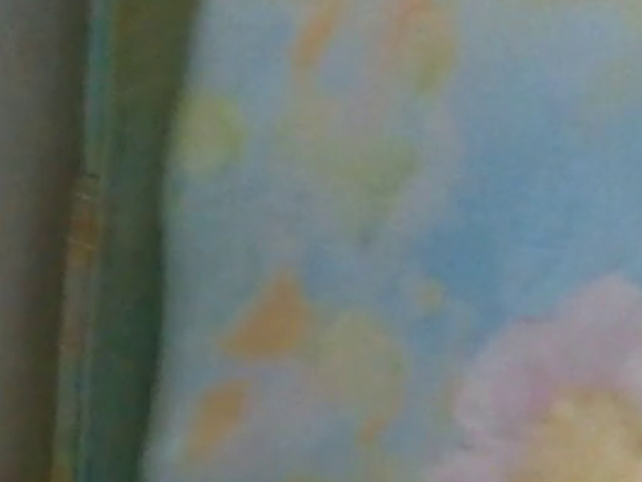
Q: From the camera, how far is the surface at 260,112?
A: 0.095 m
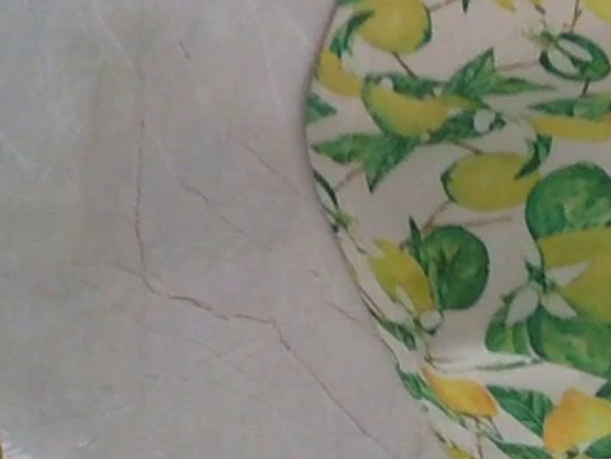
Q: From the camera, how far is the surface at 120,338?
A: 0.200 m
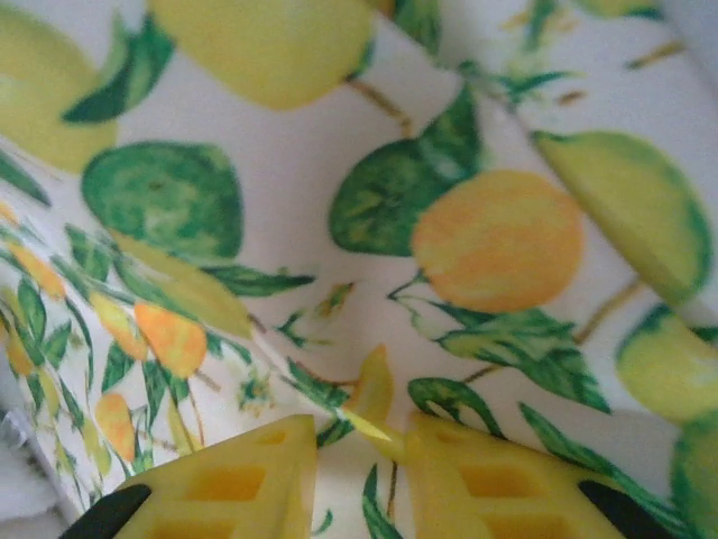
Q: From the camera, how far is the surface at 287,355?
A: 0.091 m
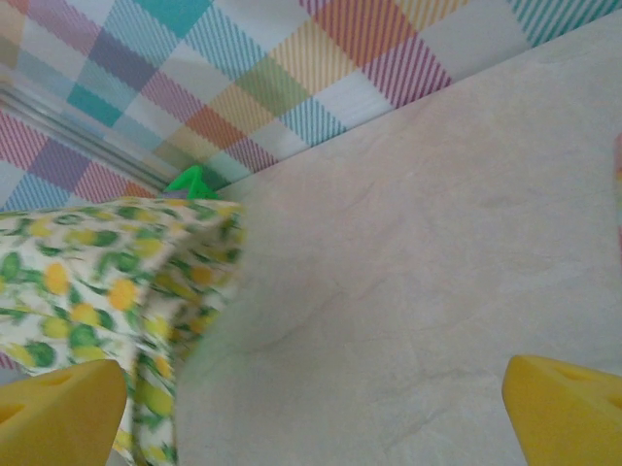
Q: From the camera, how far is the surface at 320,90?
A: 0.540 m
